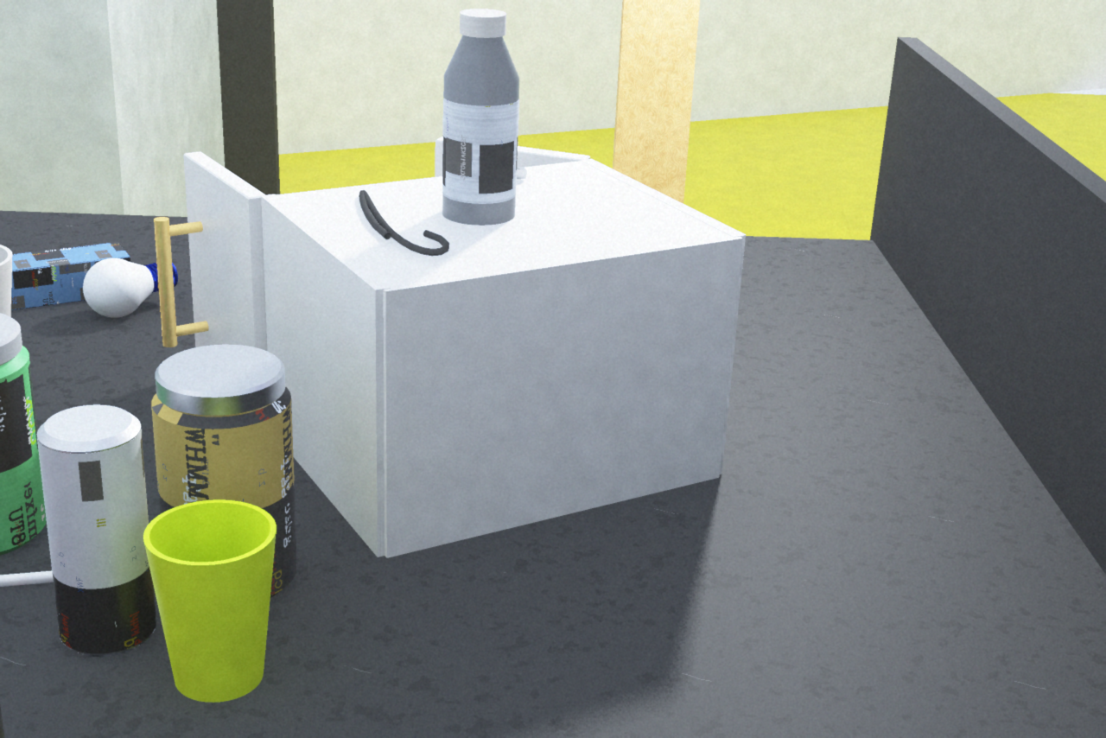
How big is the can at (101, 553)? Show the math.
Real span ~ 14.0 cm
Endpoints: (85, 405), (113, 655)
Apparent span = sqrt((113 - 85)**2 + (655 - 405)**2) = 252 px
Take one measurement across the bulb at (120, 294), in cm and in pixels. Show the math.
Real span ~ 4.9 cm
Endpoints: (120, 259), (120, 316)
Apparent span = 316 - 259 = 57 px
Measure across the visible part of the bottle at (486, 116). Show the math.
Real span ~ 4.8 cm
Endpoints: (443, 116), (518, 117)
Apparent span = sqrt((518 - 443)**2 + (117 - 116)**2) = 75 px
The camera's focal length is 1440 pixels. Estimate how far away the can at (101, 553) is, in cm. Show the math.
Distance = focal length * real span / apparent span = 1440 * 14.0 / 252 = 80.0 cm
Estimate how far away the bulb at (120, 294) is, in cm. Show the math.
Distance = focal length * real span / apparent span = 1440 * 4.9 / 57 = 123.8 cm
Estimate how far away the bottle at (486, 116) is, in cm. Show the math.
Distance = focal length * real span / apparent span = 1440 * 4.8 / 75 = 92.2 cm
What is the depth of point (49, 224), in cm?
148.5
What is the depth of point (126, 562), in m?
0.783
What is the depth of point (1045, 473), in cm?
103.9
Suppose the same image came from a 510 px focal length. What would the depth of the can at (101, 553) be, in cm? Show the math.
Distance = focal length * real span / apparent span = 510 * 14.0 / 252 = 28.3 cm
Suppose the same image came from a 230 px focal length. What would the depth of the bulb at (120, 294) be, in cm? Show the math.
Distance = focal length * real span / apparent span = 230 * 4.9 / 57 = 19.8 cm
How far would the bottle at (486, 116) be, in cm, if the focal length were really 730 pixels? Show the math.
Distance = focal length * real span / apparent span = 730 * 4.8 / 75 = 46.7 cm
